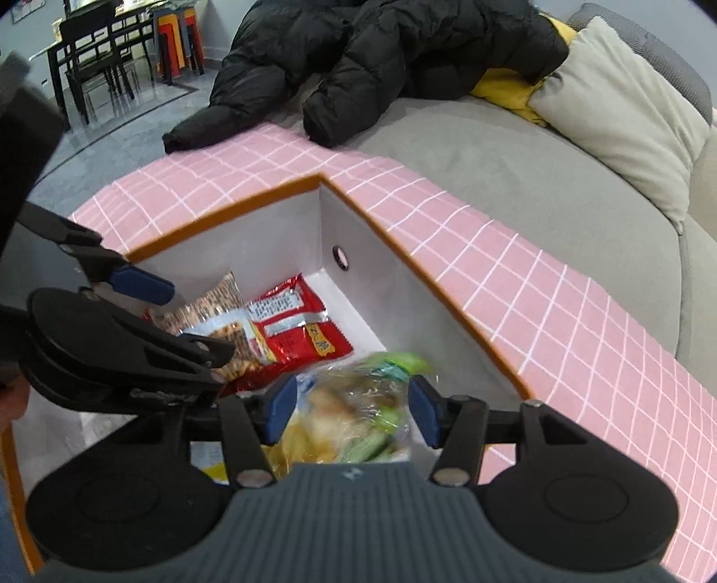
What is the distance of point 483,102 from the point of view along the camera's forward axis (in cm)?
61.0

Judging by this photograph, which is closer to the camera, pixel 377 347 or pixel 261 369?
pixel 261 369

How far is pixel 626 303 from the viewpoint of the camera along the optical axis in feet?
1.122

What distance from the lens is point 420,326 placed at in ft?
0.705

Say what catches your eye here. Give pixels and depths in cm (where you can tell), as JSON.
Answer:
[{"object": "black puffer jacket", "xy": [359, 54], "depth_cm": 41.6}, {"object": "red snack packet", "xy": [296, 328], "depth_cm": 26.3}, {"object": "brown biscuit packet", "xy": [215, 310], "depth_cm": 21.3}, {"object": "blurred clear-and-green packet", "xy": [359, 404]}, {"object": "beige cushion", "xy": [627, 112]}]

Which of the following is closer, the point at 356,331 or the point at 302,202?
the point at 302,202

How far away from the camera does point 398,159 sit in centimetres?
46.6

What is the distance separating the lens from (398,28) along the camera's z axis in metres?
0.402

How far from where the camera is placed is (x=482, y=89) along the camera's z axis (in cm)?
59.7

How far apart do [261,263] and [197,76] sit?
8.028ft

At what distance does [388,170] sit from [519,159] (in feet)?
0.787

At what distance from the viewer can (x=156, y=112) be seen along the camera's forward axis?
1.477m

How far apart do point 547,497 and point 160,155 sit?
156.7cm

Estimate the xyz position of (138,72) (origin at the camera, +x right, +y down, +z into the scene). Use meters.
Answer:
(-2.037, -2.157, 2.095)

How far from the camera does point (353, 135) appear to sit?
487 mm

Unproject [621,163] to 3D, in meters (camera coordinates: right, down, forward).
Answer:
(0.546, -0.283, 0.479)

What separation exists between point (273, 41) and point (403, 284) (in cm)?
53.0
